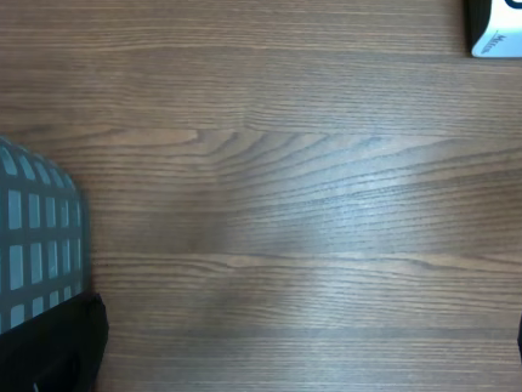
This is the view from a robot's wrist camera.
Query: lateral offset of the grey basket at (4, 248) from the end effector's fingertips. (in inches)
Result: It comes to 7.0 inches left.
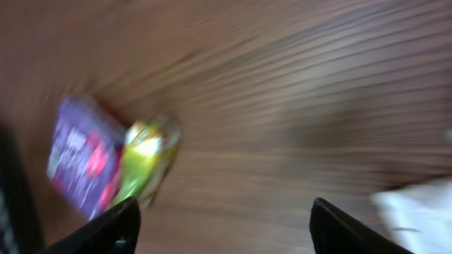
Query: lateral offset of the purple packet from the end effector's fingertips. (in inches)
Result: It comes to 7.2 inches left.
